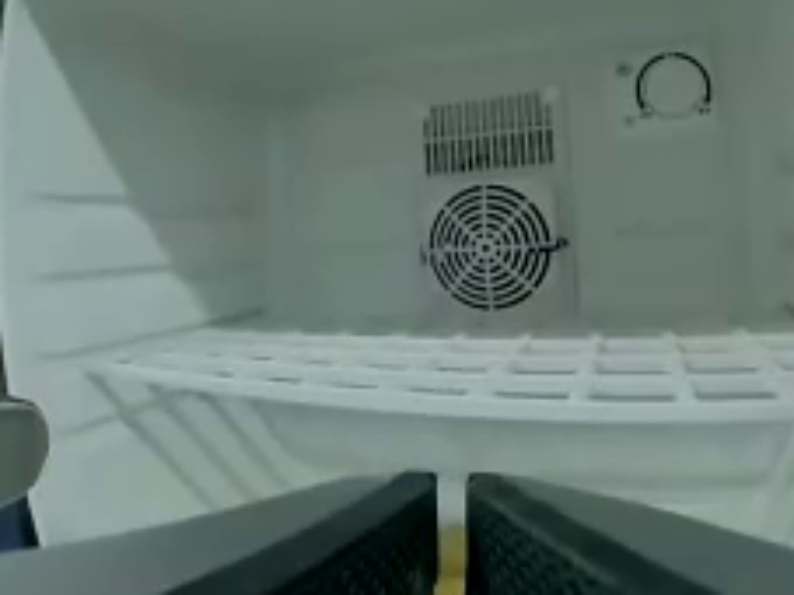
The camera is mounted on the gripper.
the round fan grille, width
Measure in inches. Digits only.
3.3
